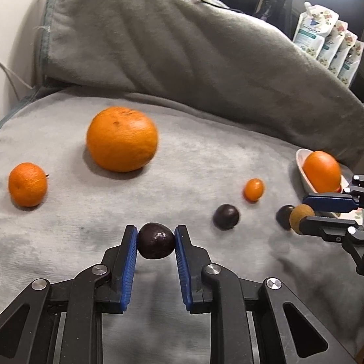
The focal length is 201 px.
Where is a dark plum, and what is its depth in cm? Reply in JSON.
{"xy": [156, 240], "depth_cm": 10.9}
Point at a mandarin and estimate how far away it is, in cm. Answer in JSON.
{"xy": [27, 184], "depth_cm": 13.6}
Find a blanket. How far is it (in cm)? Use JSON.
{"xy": [62, 256], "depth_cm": 12.6}
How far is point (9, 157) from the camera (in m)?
0.176
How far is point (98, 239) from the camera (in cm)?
14.4
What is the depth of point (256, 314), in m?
0.063
